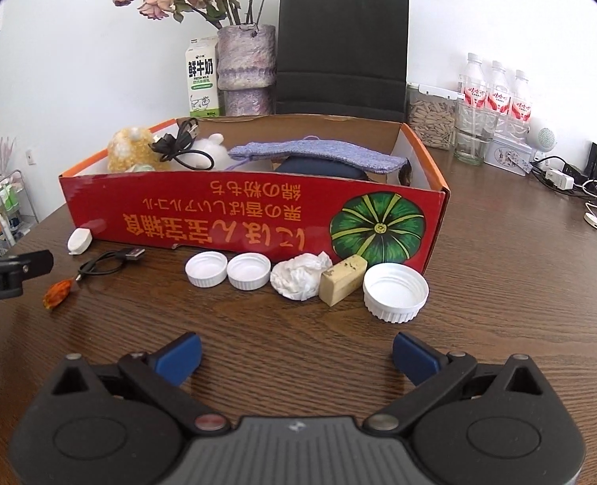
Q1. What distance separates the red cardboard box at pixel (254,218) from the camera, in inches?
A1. 7.6 inches

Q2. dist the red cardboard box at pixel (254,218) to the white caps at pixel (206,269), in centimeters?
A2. 5.0 centimeters

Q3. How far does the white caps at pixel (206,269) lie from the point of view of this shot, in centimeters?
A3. 19.8 centimeters

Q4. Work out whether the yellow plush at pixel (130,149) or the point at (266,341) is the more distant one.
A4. The yellow plush at pixel (130,149)

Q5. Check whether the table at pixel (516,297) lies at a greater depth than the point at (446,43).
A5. No

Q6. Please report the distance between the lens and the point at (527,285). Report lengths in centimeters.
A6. 19.4 centimeters

